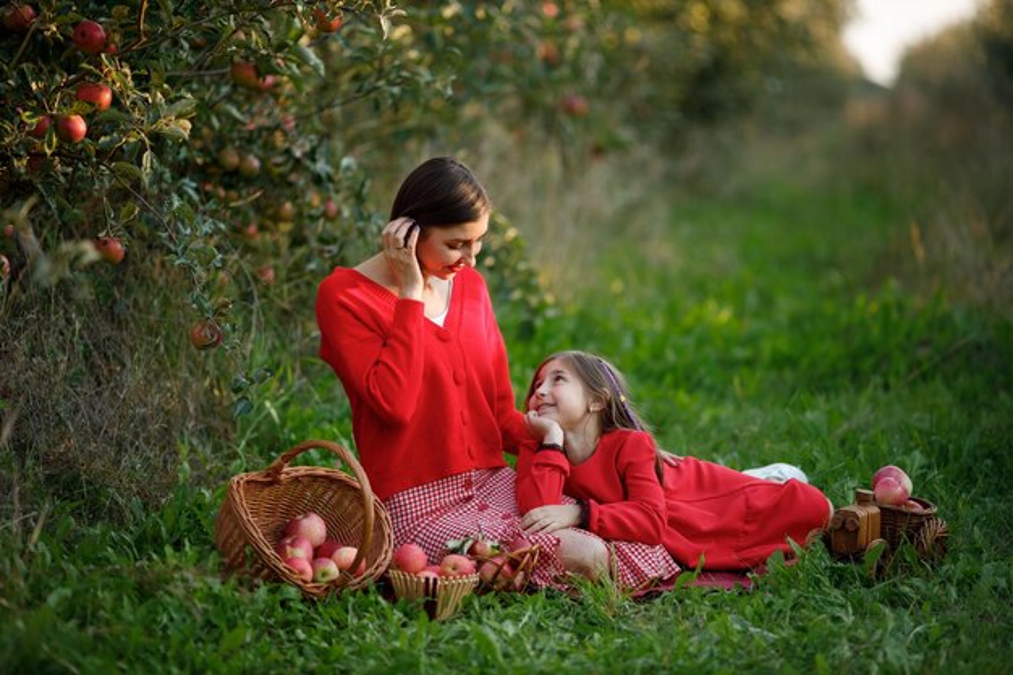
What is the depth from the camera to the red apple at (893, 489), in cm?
378.9
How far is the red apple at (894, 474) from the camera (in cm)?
385.4
